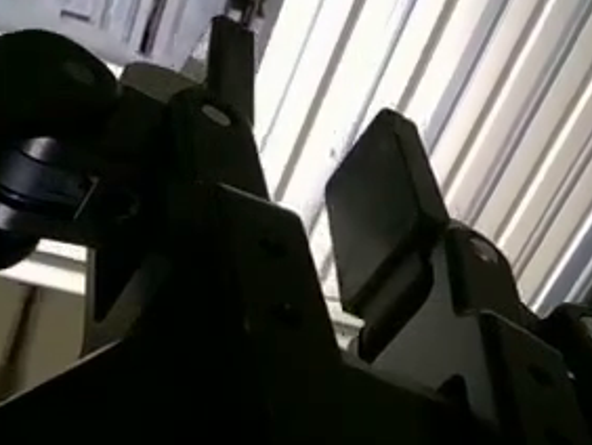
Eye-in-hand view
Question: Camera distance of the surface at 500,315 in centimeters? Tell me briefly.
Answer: Somewhere near 10.7 centimeters.

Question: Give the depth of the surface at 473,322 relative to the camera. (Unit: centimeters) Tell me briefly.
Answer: Looks like 10.1 centimeters.

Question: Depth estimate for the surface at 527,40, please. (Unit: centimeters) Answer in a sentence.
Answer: It's 37.8 centimeters away.

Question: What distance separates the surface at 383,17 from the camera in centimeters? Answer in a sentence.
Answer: The camera is 36.6 centimeters from the surface at 383,17.

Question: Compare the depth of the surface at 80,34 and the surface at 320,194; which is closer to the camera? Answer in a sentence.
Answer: Pretty sure it's the surface at 80,34.

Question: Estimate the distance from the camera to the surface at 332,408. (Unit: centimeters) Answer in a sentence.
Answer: It's about 7.4 centimeters away.

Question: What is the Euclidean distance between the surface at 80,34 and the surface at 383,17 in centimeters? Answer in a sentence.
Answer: I get 13.3 centimeters.

